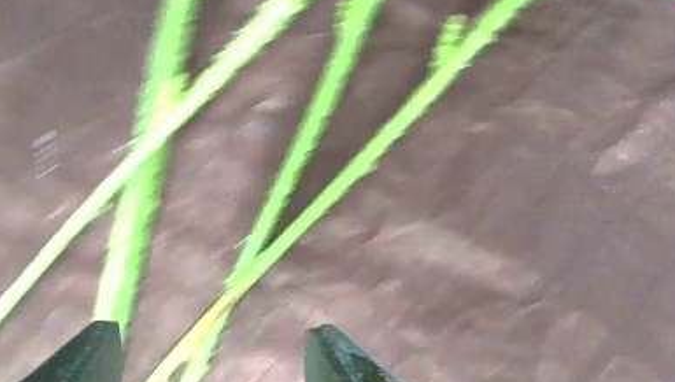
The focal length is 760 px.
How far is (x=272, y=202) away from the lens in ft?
0.808

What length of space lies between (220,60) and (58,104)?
2.37 inches

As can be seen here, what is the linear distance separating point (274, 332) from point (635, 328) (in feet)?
0.351

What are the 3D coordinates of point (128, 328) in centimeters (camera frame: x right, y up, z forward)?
(-7.2, -4.7, 25.2)

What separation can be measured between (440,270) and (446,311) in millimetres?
13

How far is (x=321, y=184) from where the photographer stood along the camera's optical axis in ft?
0.801

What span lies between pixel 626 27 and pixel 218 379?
0.533 feet

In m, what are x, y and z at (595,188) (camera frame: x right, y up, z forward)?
(0.073, 0.000, 0.235)

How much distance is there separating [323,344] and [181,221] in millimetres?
131

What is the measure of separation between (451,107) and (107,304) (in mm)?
130

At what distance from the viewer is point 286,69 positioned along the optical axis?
24.6cm

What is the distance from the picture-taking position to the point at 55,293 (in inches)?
10.12

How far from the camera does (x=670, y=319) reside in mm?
233

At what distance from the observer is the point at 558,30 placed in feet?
0.764

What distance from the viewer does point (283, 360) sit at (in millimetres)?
247

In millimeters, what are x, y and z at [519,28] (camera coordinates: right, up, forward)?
(51, 47, 235)

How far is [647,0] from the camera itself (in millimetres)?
231

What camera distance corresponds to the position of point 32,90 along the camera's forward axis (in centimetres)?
25.8
